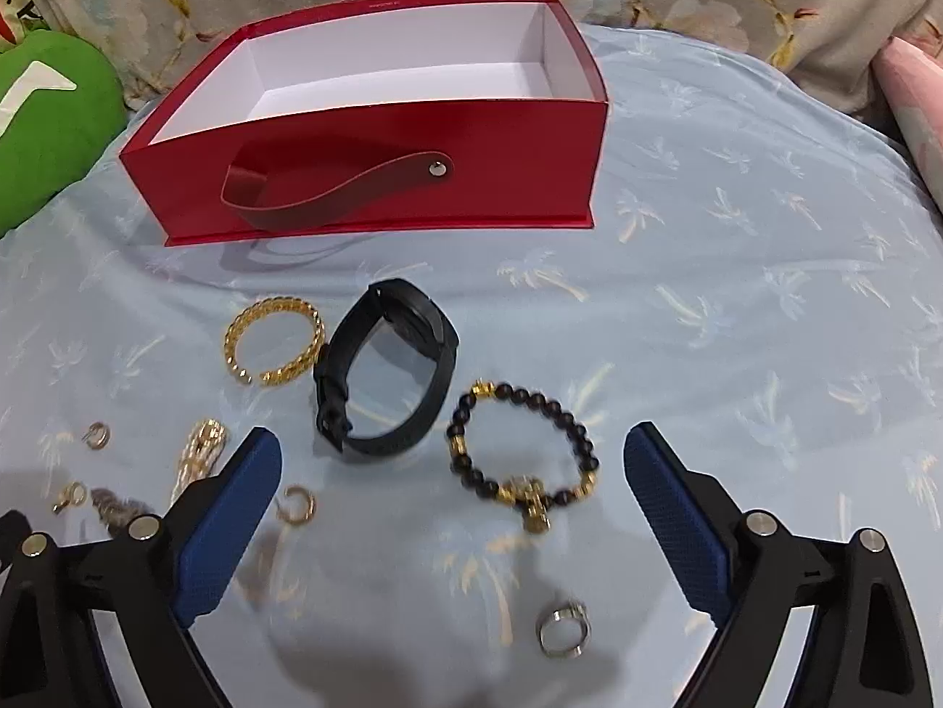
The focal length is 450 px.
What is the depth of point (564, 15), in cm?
30.1
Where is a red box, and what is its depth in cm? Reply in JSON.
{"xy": [434, 108], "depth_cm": 22.0}
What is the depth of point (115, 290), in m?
0.28
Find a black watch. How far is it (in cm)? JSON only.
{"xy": [397, 302], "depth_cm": 19.9}
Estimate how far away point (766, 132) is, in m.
0.37
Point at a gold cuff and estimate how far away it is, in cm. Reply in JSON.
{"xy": [272, 305], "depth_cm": 25.0}
